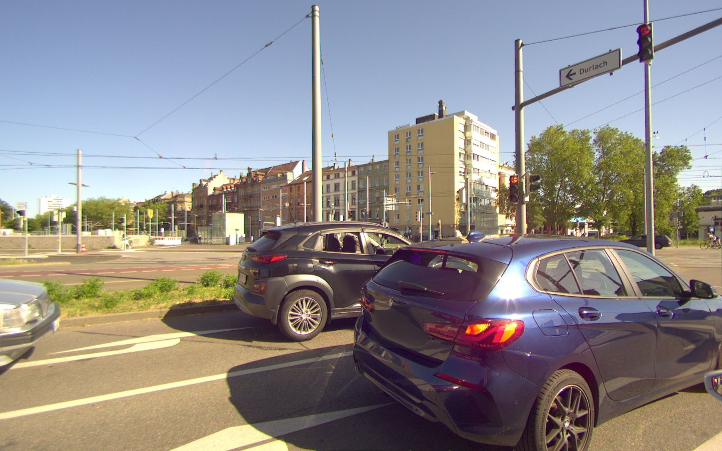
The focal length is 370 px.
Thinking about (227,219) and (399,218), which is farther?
(399,218)

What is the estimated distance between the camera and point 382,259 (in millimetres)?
3263

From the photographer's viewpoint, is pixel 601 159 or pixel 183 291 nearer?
pixel 183 291

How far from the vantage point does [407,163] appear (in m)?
76.2

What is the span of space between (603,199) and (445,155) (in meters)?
28.0

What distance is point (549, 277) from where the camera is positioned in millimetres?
3184

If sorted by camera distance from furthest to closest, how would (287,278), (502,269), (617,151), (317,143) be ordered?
(617,151) → (317,143) → (287,278) → (502,269)

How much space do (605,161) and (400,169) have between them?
3589 cm

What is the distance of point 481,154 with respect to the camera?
7516 centimetres

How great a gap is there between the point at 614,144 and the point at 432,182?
1227 inches

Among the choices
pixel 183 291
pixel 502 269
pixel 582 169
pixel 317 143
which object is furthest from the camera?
pixel 582 169

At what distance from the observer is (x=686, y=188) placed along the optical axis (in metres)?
65.6

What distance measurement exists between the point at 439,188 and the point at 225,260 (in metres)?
56.7

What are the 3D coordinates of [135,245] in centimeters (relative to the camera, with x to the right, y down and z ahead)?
(-2345, 174, 3809)

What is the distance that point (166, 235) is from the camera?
169 feet

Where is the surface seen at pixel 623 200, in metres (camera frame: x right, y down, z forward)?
(42.87, -4.36, 61.08)

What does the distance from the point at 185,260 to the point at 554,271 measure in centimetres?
1893

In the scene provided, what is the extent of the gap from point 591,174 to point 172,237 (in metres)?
65.2

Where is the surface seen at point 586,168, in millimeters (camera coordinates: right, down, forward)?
(35056, -9115, 58349)

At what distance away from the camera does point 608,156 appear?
61.1m

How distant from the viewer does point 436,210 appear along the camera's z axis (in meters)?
71.2

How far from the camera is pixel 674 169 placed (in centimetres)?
6624

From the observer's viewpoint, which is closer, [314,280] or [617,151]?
[314,280]
